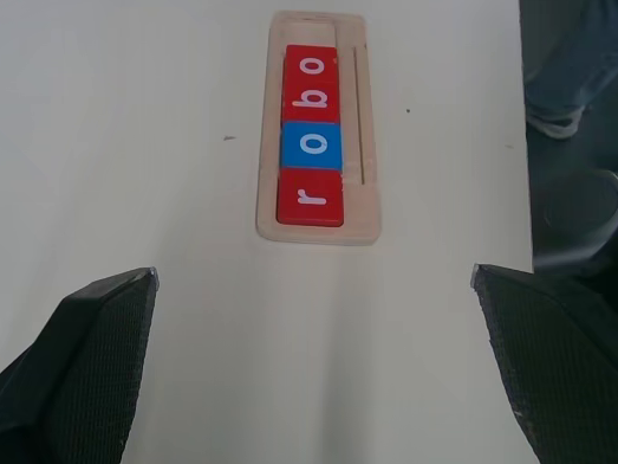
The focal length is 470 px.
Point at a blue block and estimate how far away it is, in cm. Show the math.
Position in the image: (310, 145)
Endpoints: (281, 144), (340, 147)
Size in the image = √((340 − 281)² + (147 − 144)²) = 59 px
Real size ≈ 3.1 cm
Distance = focal length × real size / size in the image = 470 × 3.1 / 59 = 24.7 cm
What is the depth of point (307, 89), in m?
0.261
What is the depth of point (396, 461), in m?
0.179
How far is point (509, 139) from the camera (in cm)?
26.4
